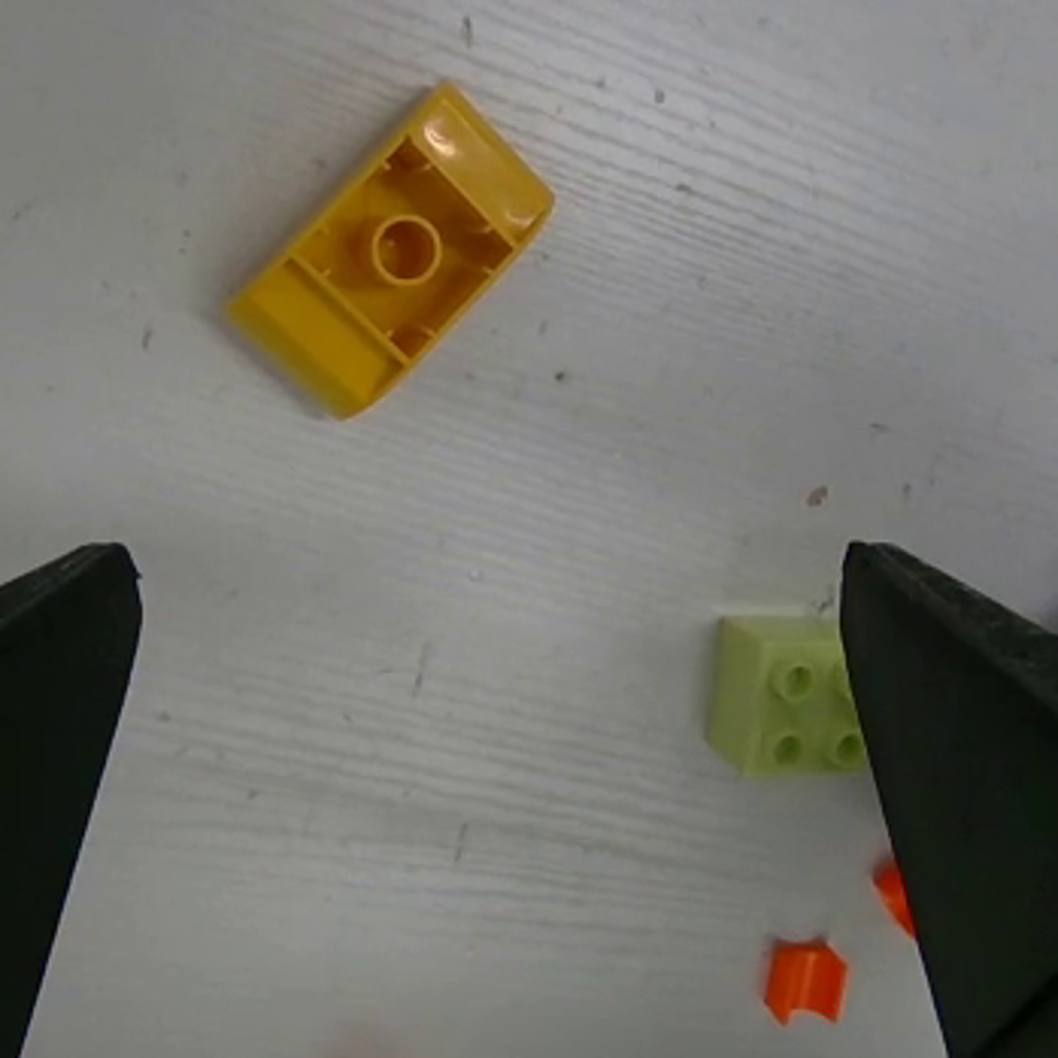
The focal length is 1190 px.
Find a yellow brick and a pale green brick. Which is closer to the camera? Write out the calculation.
Yellow brick: at (389, 253), depth ~ 22.5 cm
Pale green brick: at (786, 689), depth ~ 26.1 cm
Compare the depths: 22.5 < 26.1
Closer to the camera: yellow brick
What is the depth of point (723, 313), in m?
0.26
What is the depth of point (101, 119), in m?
0.22
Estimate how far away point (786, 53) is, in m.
0.26
